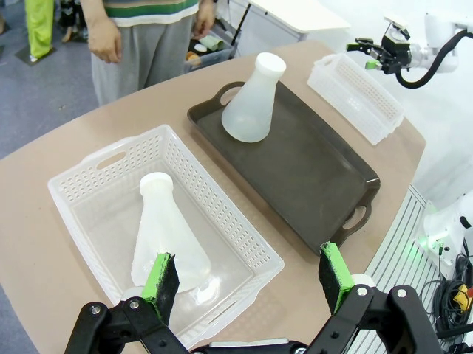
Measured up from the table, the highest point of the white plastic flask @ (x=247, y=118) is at 17.6 centimeters.
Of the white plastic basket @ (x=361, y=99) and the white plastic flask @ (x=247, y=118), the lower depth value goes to the white plastic flask.
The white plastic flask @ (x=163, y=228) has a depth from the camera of 34.0 centimeters.
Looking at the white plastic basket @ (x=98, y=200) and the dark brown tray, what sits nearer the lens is the white plastic basket.
